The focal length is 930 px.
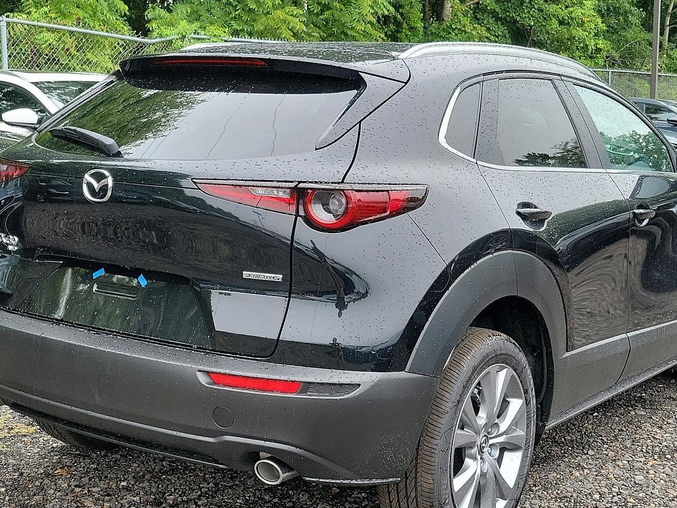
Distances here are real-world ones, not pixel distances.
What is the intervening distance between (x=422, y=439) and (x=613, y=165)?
1.78m

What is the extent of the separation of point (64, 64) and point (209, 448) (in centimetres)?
1179

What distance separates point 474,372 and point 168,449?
3.17ft

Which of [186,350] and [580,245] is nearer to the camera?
[186,350]

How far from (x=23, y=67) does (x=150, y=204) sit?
434 inches

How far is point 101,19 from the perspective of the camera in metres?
16.3

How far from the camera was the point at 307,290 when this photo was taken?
8.53 feet

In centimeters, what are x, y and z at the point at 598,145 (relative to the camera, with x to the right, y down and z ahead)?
(110, -46, 394)

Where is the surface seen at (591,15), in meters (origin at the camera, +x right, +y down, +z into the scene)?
(9.15, -8.63, 33.68)

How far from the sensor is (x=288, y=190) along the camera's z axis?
103 inches

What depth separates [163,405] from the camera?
269 cm

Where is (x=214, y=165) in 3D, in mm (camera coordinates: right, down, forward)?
(-362, -259, 2730)

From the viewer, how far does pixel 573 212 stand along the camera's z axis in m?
3.49

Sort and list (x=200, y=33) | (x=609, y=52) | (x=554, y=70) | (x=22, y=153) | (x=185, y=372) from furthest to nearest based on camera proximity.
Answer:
(x=609, y=52)
(x=200, y=33)
(x=554, y=70)
(x=22, y=153)
(x=185, y=372)

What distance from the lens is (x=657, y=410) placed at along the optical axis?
187 inches

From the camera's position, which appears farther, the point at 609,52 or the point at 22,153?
the point at 609,52

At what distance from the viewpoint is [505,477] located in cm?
317

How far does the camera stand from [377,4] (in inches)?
868

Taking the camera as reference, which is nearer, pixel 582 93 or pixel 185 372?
pixel 185 372

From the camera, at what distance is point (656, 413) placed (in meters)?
4.71

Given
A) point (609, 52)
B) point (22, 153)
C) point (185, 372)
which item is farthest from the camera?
point (609, 52)

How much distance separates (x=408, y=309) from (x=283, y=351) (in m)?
0.38

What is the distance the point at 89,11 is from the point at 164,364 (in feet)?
48.1
